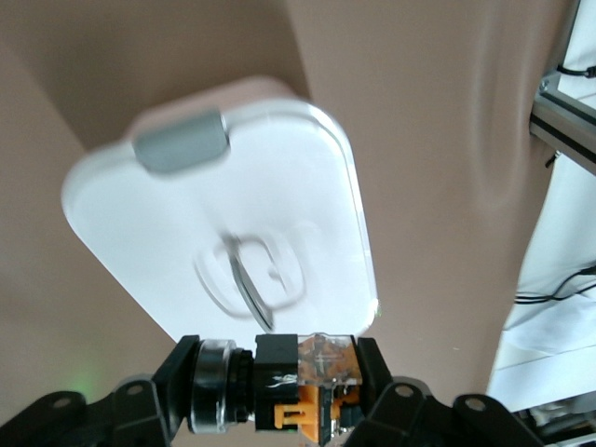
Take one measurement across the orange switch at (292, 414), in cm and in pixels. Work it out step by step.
Actual size ≈ 1.5 cm
Edge pixels: (274, 414), (318, 414)
Size in pixels = 318 − 274 = 44 px
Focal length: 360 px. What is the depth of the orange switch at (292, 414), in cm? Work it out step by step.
Depth = focal length × actual size ÷ size in pixels = 360 × 1.5 ÷ 44 = 12.3 cm
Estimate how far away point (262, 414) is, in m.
0.124
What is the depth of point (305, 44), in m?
0.368
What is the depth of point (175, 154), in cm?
25.1
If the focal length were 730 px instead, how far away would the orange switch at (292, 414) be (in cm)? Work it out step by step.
Depth = focal length × actual size ÷ size in pixels = 730 × 1.5 ÷ 44 = 24.9 cm
